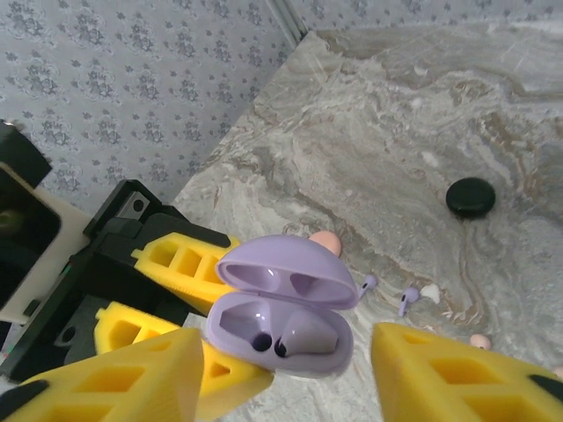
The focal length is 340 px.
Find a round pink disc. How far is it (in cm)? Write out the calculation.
Position in the image: (327, 236)
Edges: (316, 233), (341, 248)
Apparent size = √((341 − 316)² + (248 − 233)²) = 29 px
Real size ≈ 3.9 cm
Distance from the camera = focal length × real size ÷ apparent size = 340 × 3.9 ÷ 29 = 45.7 cm
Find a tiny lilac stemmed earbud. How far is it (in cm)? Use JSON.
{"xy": [411, 294], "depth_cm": 36.3}
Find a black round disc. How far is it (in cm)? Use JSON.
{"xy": [470, 198], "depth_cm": 37.1}
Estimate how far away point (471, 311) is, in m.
0.332
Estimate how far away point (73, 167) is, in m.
0.629
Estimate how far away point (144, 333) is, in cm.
12.1
